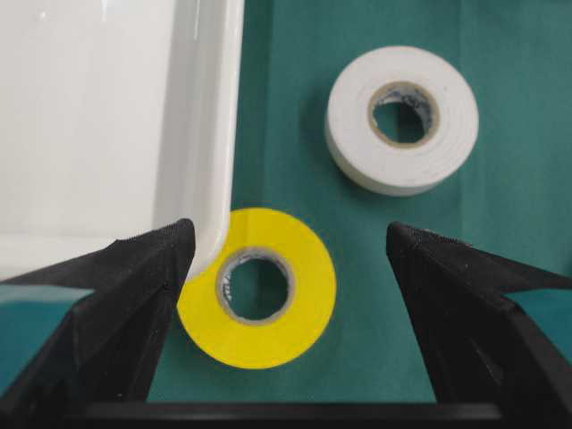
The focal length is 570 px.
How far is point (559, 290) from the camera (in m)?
0.10
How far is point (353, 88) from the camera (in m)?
0.29
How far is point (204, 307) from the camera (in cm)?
25.7
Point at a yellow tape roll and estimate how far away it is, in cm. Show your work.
Pixel: (261, 232)
Edges: (219, 360), (307, 226)
Size in pixels = sqrt((307 - 219)^2 + (360 - 226)^2) = 160 px
Actual size: about 7.3 cm
Distance from the camera = focal length * actual size / size in pixels = 570 * 7.3 / 160 = 26.0 cm
